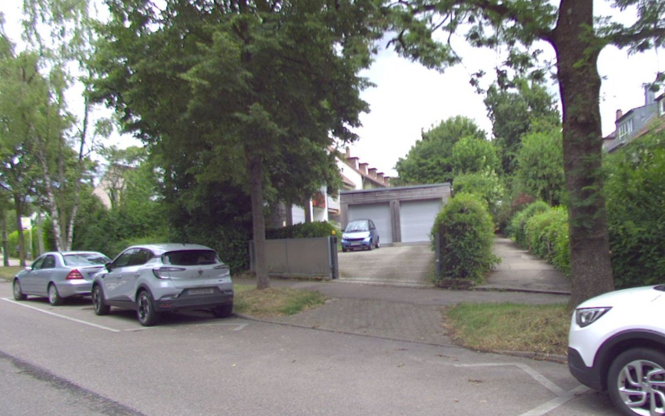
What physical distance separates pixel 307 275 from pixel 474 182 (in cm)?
1574

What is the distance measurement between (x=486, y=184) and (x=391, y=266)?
1433 centimetres

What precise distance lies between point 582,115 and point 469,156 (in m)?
28.5

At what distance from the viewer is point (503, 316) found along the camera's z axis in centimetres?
861

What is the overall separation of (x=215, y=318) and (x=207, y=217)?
872 centimetres

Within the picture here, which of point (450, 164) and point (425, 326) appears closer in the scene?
point (425, 326)

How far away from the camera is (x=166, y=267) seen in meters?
11.1

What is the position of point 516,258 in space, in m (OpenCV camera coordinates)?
(7.85, 2.05, 23.06)

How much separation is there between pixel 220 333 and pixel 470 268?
6581 millimetres

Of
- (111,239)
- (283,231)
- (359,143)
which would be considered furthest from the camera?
(111,239)

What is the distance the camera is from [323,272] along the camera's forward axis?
58.9ft

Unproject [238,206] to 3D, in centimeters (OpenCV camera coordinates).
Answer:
(-350, -6, 2136)

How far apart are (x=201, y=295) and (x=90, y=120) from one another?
19799 mm

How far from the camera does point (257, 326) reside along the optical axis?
11.0m

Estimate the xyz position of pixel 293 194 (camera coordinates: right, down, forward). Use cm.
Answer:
(-167, -53, 2473)

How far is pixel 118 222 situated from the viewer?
107 ft

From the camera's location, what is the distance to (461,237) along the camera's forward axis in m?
14.0

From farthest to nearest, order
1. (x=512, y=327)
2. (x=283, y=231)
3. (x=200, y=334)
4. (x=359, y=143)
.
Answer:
(x=283, y=231) → (x=359, y=143) → (x=200, y=334) → (x=512, y=327)

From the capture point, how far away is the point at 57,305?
50.3 ft

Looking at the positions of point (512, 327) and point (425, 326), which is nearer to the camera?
point (512, 327)

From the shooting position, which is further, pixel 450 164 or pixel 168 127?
pixel 450 164

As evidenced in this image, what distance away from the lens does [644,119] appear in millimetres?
42642

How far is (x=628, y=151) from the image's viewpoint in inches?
1700
